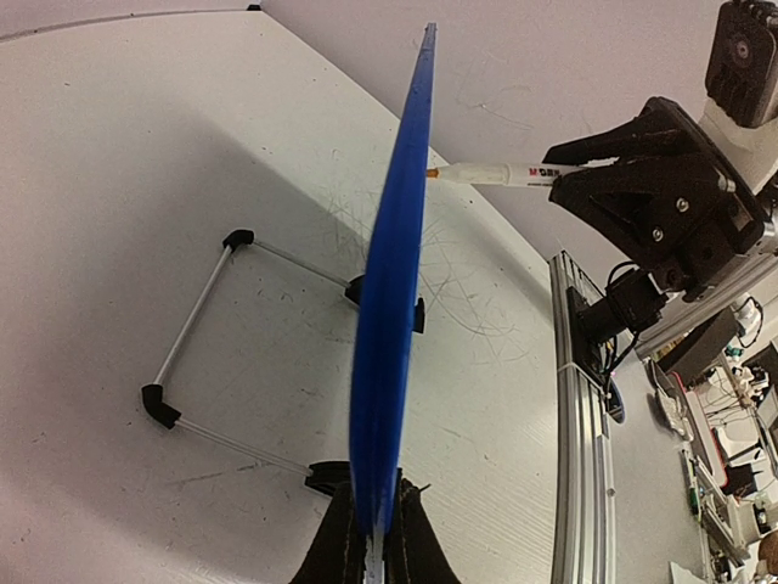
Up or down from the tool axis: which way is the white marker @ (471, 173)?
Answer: up
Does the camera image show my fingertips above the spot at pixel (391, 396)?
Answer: no
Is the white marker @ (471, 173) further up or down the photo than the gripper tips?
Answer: up
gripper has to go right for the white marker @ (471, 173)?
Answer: yes
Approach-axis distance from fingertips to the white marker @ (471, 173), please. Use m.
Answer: 0.096
